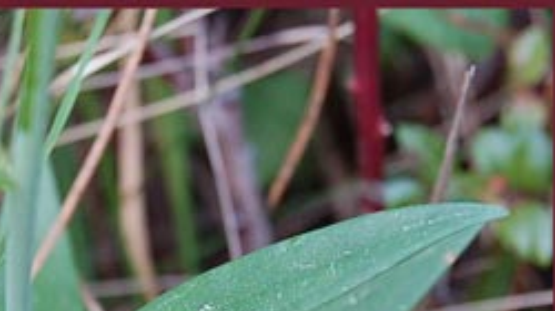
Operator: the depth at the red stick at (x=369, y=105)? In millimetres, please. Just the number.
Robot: 478
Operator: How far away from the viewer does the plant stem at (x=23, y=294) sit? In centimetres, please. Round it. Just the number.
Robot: 32
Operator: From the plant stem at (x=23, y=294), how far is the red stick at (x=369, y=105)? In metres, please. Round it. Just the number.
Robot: 0.19
